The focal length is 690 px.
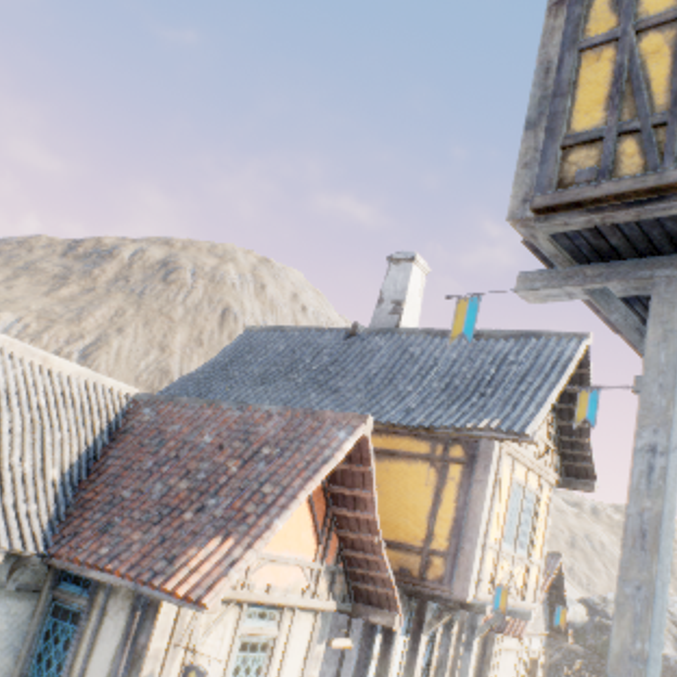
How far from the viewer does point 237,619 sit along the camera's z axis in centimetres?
1035

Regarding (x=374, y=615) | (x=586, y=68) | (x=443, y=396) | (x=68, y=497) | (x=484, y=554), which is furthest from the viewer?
(x=443, y=396)

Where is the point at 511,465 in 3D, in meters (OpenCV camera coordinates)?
(3.59, 2.62, 13.91)

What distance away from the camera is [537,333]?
15.7m

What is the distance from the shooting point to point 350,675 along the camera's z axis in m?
13.6

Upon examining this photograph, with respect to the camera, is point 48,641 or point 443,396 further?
point 443,396

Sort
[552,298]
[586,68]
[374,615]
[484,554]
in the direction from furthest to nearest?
[484,554]
[374,615]
[552,298]
[586,68]

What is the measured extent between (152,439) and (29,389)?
2.12 metres

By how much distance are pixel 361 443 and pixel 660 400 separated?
6.75 m

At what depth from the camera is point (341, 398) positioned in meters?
15.7

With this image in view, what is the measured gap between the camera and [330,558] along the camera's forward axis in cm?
1189

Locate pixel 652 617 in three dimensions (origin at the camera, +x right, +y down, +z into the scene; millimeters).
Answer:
(2017, 1789, 4238)

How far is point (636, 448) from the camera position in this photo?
186 inches

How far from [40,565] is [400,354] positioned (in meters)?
9.18

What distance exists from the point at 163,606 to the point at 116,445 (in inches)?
155

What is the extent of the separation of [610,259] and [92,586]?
26.9ft

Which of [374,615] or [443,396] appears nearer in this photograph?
[374,615]

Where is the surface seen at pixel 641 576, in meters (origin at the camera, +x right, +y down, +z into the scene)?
(2.01, 1.57, 4.38)

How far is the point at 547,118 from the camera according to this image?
212 inches

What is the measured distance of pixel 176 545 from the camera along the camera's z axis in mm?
9330

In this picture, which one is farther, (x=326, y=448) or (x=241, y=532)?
(x=326, y=448)

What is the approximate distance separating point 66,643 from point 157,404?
4.83 metres

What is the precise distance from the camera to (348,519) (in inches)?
463
